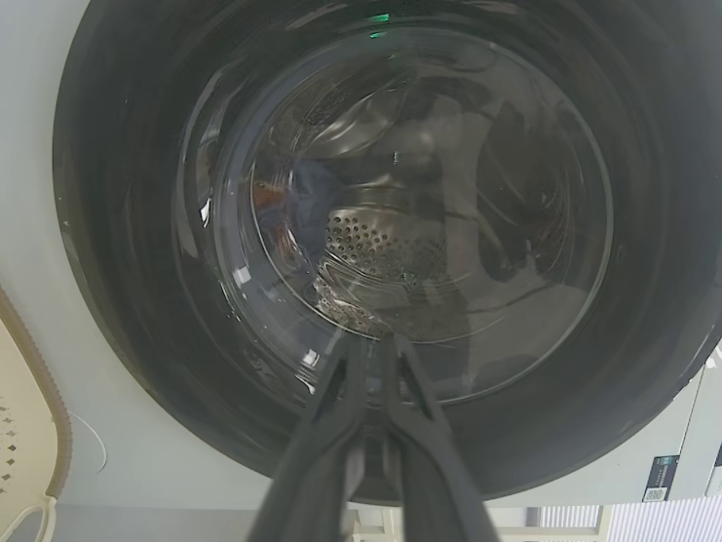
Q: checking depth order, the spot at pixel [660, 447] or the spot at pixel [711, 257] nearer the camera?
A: The spot at pixel [711, 257].
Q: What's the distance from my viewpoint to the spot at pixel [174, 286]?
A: Approx. 38.9 cm.
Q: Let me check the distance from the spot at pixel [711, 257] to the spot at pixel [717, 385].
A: Approx. 13.1 cm.
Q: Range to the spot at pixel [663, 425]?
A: Approx. 39.2 cm.
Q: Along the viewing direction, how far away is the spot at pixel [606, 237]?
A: Approx. 35.3 cm.
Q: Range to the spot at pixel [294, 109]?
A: Approx. 36.1 cm.
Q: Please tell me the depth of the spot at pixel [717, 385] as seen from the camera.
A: Approx. 37.3 cm.
